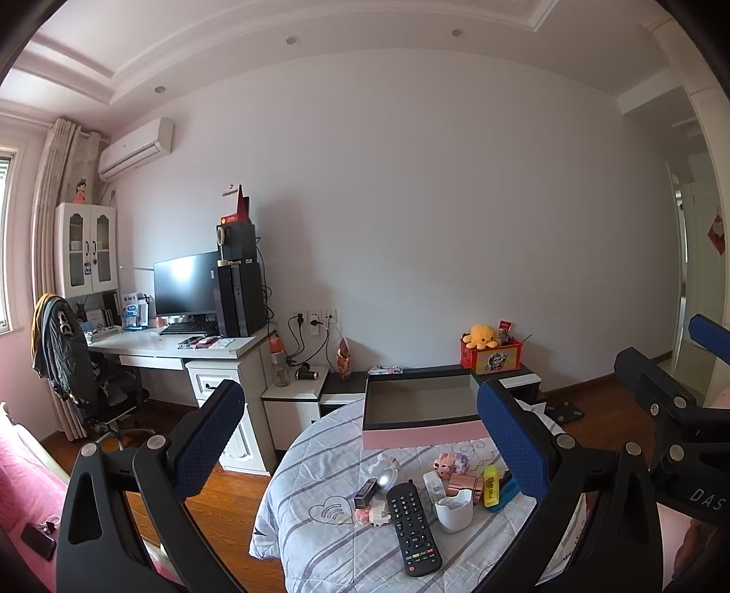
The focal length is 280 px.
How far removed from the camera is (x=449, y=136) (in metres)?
1.476

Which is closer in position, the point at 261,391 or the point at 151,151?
the point at 261,391

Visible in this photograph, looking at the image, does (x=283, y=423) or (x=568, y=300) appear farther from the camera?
(x=568, y=300)

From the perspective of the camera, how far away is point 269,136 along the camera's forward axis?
1.523m

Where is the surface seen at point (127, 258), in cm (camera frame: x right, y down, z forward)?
(-185.6, -33.6, 166.9)

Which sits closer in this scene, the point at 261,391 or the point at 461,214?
the point at 261,391

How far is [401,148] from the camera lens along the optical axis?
1.501 m

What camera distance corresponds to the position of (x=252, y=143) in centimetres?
153.3

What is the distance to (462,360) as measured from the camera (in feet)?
5.192

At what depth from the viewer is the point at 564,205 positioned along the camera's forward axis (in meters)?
1.481

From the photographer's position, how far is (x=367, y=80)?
1.445 m

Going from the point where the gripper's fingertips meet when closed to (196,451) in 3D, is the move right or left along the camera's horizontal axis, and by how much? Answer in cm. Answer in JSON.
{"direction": "left", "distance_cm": 5.2}

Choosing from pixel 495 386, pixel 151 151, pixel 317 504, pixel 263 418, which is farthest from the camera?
pixel 151 151

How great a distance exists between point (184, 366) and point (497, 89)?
2596mm

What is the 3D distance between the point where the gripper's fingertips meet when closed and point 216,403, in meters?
0.067

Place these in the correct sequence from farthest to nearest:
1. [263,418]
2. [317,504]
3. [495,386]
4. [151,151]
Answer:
[151,151] → [263,418] → [317,504] → [495,386]

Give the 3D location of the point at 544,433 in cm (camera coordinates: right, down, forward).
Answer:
(6.1, 4.4, 6.9)

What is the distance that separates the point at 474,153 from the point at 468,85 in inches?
22.64

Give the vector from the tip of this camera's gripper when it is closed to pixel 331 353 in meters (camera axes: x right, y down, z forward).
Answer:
(-0.159, 0.281, 1.523)

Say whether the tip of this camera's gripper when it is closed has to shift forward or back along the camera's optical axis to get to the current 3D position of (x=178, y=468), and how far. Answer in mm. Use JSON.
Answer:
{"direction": "back", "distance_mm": 72}

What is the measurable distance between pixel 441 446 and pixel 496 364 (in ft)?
3.692

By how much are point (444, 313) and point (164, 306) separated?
5.798 ft

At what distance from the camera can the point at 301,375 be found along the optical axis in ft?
4.867

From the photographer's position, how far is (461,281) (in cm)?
158.1

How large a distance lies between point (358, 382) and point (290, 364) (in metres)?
0.435

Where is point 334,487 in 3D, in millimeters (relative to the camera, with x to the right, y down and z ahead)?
(-39, 304, 383)

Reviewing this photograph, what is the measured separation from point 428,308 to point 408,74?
1581 mm
